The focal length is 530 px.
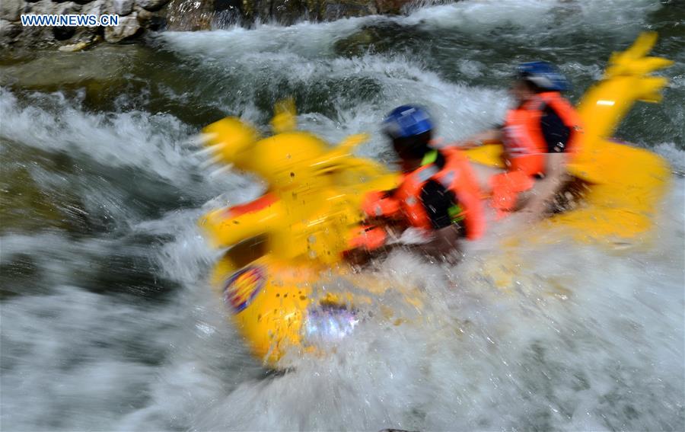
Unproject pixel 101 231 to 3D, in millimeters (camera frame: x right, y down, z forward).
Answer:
(-1767, 112, 3869)

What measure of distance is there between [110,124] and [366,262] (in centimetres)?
363

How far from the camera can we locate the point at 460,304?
107 inches

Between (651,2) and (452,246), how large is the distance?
5.71 meters

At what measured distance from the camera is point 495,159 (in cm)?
332

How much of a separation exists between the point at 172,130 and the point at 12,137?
135 centimetres

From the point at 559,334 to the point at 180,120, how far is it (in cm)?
403

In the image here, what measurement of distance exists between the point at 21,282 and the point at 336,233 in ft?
6.33

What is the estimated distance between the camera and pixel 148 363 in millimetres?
2801

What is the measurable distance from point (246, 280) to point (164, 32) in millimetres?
5100

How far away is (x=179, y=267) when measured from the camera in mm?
3660

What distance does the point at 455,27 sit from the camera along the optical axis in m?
6.50

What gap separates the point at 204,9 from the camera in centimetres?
675

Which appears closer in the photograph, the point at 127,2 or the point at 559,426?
the point at 559,426

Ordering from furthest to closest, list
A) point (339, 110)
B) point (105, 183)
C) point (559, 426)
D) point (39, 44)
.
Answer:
1. point (39, 44)
2. point (339, 110)
3. point (105, 183)
4. point (559, 426)

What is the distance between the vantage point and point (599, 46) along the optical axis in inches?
233

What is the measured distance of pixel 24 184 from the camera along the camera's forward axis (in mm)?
3871

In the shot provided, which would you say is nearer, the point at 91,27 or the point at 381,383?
the point at 381,383

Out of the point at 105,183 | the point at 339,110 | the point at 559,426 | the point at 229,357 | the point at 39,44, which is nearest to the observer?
the point at 559,426

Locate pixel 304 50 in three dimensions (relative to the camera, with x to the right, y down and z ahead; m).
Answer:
(-0.45, -1.93, 6.18)

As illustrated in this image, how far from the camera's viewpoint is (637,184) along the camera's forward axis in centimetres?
313

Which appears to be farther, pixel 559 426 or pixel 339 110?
pixel 339 110

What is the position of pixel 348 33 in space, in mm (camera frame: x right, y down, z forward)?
(69, -2188, 6344)
